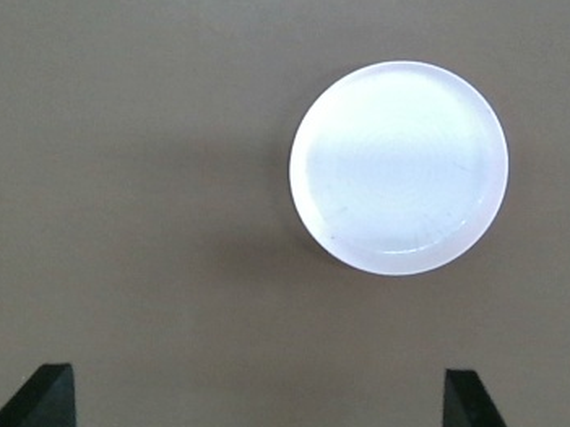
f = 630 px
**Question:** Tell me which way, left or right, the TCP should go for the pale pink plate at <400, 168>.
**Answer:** right

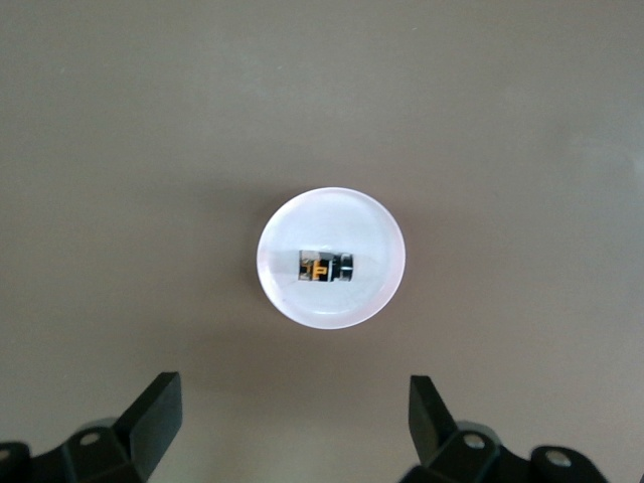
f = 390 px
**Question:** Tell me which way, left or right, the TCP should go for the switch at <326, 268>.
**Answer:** right

